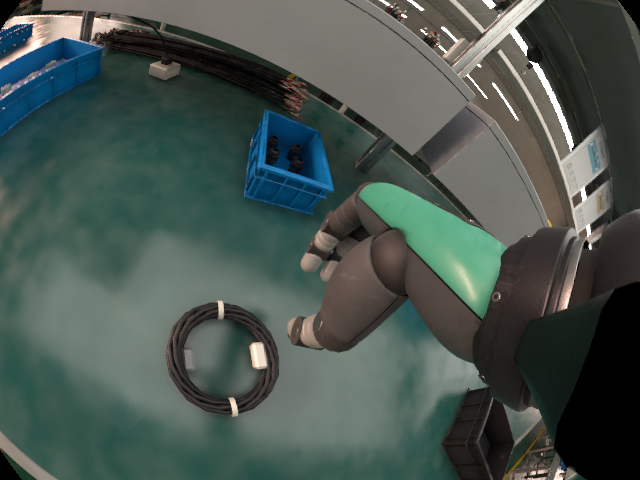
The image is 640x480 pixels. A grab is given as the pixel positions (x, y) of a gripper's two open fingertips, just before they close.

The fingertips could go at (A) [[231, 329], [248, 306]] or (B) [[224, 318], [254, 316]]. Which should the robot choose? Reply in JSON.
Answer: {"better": "A", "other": "finger_hits_object"}

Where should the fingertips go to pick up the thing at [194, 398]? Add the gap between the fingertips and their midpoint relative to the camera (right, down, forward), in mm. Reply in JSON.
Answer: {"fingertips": [[206, 295], [215, 330]], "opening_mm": 46, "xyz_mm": [-137, 91, 257]}

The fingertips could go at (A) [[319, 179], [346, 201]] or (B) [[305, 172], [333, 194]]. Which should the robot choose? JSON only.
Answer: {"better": "B", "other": "finger_hits_object"}

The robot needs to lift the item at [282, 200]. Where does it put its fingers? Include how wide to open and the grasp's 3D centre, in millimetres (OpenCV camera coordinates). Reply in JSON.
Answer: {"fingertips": [[244, 148], [270, 156]], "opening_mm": 51, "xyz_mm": [-114, -160, 390]}

